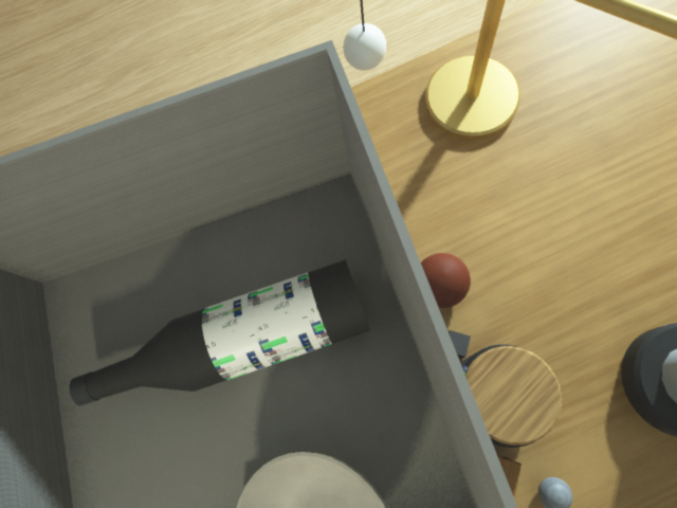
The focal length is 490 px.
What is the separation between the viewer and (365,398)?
1.642ft

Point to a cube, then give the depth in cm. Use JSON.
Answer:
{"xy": [460, 343], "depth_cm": 48.8}

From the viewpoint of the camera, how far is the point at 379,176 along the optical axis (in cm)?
33.2

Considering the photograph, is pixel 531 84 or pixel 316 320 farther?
pixel 531 84

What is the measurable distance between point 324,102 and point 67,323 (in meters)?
0.391

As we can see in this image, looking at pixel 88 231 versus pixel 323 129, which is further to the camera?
pixel 88 231

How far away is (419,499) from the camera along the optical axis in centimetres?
46.9

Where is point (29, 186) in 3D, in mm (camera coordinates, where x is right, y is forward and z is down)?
(-257, 405, -56)

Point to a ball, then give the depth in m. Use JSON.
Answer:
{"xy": [446, 278], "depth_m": 0.472}

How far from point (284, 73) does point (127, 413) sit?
389mm

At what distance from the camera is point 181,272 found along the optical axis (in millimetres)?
562

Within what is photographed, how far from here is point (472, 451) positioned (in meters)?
0.328

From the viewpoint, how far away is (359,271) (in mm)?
539

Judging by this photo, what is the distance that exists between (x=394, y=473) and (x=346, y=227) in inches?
10.31

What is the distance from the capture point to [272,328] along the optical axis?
45.6 cm

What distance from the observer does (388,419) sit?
0.492 meters

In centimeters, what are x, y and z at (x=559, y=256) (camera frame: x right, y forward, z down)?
(23.7, 52.3, 0.3)

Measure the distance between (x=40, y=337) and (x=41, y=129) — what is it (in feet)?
4.356

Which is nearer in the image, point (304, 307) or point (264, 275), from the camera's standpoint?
point (304, 307)
